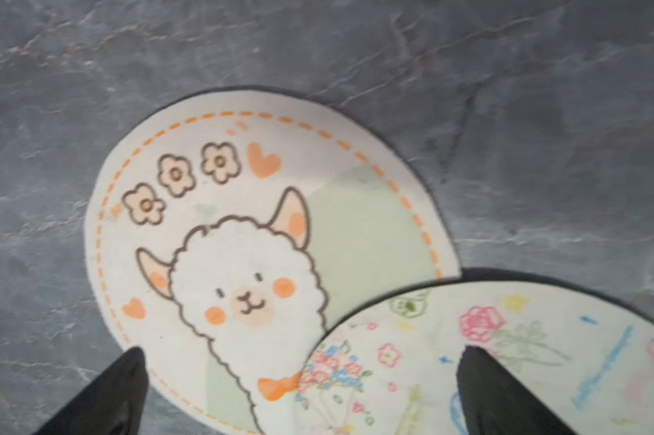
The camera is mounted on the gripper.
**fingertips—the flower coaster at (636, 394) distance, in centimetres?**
14.4

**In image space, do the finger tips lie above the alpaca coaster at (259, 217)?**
no

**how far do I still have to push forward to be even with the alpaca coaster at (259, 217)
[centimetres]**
6.5

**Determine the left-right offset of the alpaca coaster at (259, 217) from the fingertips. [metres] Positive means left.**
+0.018

